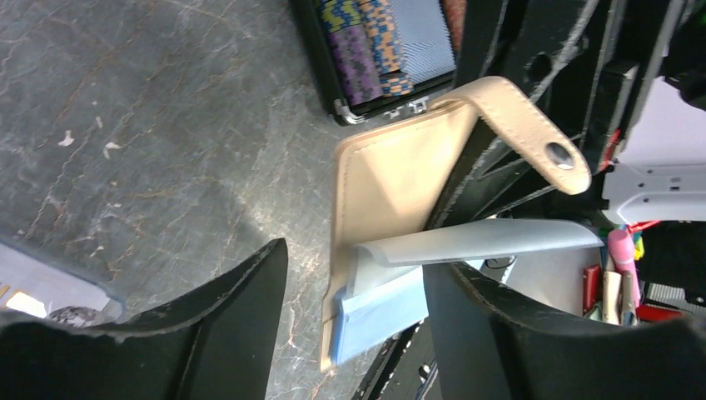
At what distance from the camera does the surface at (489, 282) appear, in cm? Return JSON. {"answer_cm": 9.6}
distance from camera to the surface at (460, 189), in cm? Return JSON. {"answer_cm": 14.2}
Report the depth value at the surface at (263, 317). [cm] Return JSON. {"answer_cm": 11.0}
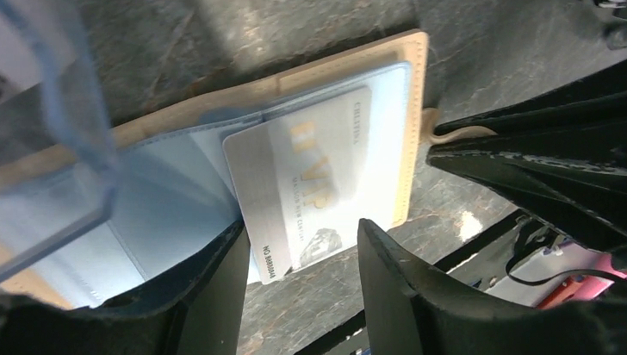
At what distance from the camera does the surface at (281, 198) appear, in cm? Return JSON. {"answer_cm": 14.8}
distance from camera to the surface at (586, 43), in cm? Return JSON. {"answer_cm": 19.9}
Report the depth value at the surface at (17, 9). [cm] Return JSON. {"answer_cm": 7.9}
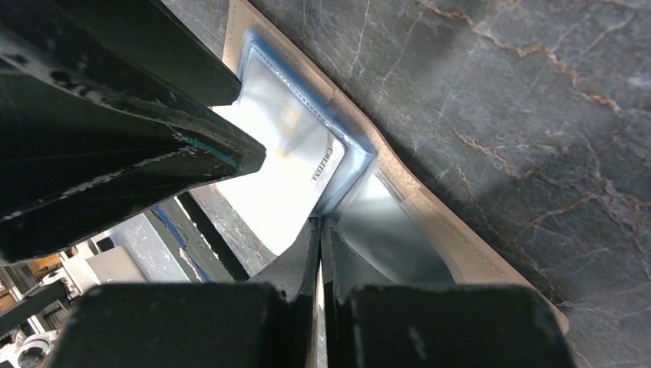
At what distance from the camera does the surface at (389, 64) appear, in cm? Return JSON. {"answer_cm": 9.9}
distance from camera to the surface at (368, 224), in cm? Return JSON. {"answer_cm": 12.8}
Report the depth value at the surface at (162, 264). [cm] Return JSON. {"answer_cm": 44.0}
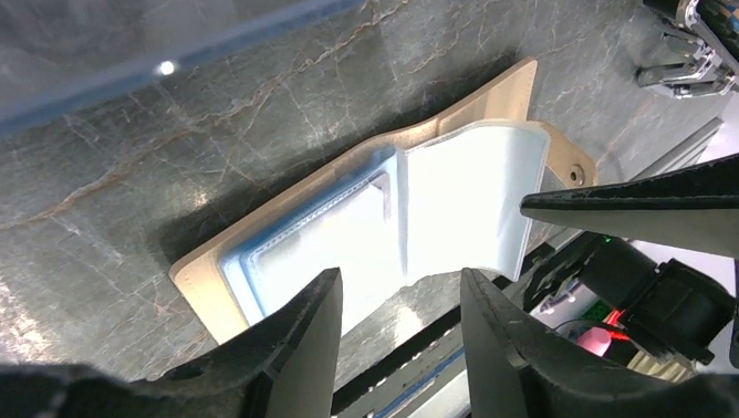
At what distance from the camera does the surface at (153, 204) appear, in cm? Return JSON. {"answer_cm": 12.8}
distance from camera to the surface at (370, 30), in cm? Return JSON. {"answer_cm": 13.8}
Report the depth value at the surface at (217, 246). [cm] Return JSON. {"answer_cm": 14.4}
